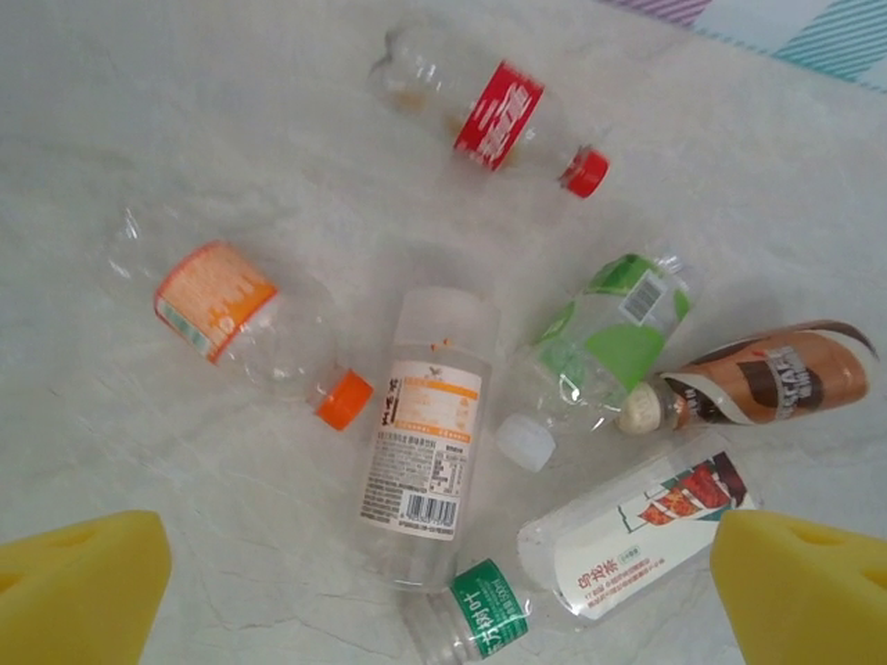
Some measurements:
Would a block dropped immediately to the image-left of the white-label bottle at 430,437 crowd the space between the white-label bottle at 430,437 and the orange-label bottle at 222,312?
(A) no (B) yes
B
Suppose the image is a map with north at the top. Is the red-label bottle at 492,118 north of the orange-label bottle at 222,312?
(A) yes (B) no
A
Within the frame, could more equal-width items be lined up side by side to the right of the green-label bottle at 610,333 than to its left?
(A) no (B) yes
A
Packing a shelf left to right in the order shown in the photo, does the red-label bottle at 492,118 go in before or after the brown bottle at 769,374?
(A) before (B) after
A
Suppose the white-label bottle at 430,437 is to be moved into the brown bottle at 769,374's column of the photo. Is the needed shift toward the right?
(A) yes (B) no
A
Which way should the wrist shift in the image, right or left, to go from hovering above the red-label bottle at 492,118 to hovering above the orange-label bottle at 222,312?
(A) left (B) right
A
